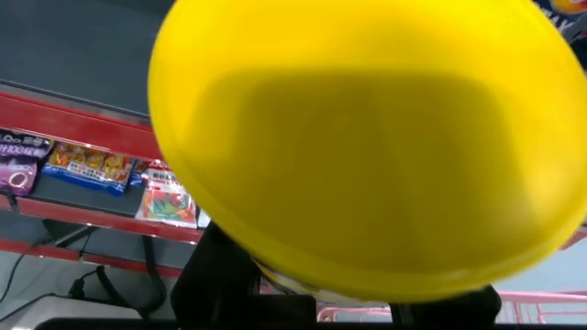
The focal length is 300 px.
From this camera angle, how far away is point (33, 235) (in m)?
0.917

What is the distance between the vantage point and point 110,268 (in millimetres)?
973

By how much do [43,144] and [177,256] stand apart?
516mm

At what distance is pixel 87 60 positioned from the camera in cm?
30.6

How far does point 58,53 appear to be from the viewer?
303 mm

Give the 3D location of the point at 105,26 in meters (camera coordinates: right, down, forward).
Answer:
(-0.205, -0.155, 0.331)

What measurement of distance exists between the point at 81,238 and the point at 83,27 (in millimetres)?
852

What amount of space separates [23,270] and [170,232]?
634mm

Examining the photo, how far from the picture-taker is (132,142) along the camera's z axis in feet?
0.972

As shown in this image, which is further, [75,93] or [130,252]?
[130,252]

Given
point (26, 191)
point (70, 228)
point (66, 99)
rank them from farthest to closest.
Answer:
point (70, 228), point (26, 191), point (66, 99)

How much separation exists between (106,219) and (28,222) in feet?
1.660

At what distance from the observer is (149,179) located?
0.654 meters

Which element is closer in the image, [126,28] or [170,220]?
[126,28]

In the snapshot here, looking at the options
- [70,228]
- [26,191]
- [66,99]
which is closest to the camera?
[66,99]

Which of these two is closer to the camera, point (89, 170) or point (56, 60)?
point (56, 60)

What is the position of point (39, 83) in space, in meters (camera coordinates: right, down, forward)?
(-0.237, -0.078, 0.284)

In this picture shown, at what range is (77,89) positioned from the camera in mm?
289

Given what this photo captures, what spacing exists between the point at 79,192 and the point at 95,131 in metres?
0.441

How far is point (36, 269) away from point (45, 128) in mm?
918

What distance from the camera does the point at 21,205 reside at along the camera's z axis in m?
0.624

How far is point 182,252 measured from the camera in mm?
1009

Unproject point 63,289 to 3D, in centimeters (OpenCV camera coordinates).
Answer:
(-70.9, 38.3, 93.7)
